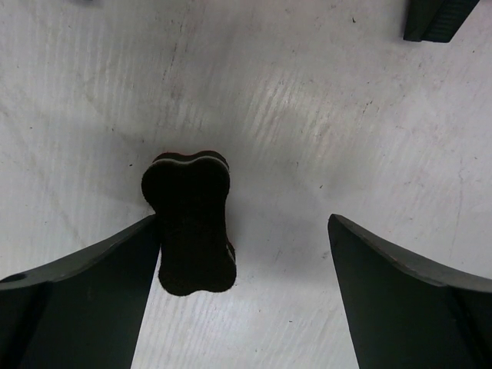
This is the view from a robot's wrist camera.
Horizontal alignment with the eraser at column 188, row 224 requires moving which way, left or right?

left

